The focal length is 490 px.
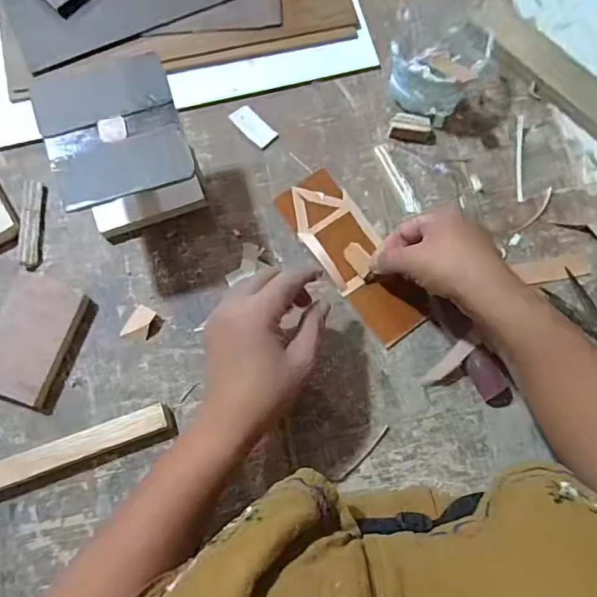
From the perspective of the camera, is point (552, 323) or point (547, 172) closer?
point (552, 323)

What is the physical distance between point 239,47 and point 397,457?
1.386ft

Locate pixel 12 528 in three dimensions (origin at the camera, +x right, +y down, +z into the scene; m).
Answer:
(-0.236, 0.191, 0.382)

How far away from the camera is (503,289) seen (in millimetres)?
354

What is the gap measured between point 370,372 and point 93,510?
263 millimetres

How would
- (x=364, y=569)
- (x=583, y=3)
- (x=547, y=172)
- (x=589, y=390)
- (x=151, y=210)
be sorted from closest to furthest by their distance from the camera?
(x=364, y=569) < (x=589, y=390) < (x=151, y=210) < (x=547, y=172) < (x=583, y=3)

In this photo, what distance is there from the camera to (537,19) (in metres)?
0.560

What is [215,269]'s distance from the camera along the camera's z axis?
1.485 feet

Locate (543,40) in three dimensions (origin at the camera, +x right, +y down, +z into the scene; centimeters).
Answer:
(24.3, -25.5, 52.2)

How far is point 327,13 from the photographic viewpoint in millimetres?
523

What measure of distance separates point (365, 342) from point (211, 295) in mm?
146

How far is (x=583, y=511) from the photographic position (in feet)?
0.799

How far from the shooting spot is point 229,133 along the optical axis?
49.2 centimetres

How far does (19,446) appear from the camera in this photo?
1.316ft

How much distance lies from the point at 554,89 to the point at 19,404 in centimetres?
58.5

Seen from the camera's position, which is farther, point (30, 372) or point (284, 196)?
point (284, 196)

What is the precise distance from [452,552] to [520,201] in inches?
13.75

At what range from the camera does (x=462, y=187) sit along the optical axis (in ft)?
1.606

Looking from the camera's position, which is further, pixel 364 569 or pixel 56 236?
pixel 56 236

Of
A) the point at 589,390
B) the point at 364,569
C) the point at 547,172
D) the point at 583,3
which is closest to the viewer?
the point at 364,569

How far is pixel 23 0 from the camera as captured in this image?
0.506 metres

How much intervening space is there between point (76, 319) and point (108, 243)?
0.256 ft

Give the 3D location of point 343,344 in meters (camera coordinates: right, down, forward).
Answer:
(0.040, 0.043, 0.438)
